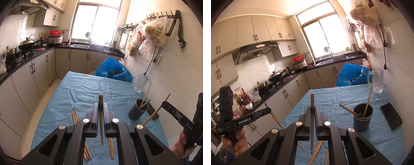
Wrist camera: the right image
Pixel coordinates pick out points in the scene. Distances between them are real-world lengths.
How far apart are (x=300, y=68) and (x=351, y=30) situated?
4.828 feet

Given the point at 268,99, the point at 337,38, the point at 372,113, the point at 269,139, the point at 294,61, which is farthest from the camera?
the point at 294,61

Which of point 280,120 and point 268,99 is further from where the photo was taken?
point 280,120

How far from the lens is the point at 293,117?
0.492 m

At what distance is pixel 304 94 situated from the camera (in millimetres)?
1756

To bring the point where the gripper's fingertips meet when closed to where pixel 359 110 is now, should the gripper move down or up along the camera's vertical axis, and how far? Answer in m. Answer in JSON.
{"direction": "down", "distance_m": 0.056}

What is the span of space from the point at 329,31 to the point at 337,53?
0.643 metres

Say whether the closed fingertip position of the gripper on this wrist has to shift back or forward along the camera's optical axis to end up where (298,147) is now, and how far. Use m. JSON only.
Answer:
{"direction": "forward", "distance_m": 0.147}

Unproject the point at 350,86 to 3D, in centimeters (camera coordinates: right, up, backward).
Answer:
(32.5, 1.1, -57.6)

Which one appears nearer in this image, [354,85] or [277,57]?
[354,85]

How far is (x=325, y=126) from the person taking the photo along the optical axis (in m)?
0.075

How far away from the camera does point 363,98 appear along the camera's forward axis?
39.7 cm

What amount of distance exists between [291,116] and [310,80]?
1416 millimetres

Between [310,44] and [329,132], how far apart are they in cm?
236.8

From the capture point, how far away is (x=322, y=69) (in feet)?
5.250

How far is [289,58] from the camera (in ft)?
7.126

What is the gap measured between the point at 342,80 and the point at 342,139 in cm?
80.9

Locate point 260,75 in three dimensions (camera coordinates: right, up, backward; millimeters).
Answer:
(-1061, 272, -1390)

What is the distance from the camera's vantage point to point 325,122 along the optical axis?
3.15 inches

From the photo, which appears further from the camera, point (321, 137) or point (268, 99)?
point (268, 99)

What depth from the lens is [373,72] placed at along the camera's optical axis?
35.5 cm

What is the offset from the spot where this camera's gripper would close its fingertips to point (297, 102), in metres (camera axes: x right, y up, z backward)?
(-0.273, -0.254, -1.403)

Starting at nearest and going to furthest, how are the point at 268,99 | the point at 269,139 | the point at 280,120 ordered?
the point at 269,139 < the point at 268,99 < the point at 280,120

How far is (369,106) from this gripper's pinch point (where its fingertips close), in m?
0.248

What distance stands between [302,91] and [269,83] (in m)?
0.774

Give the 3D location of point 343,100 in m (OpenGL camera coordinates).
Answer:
(0.212, -0.080, -0.473)

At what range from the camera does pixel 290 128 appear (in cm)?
7.1
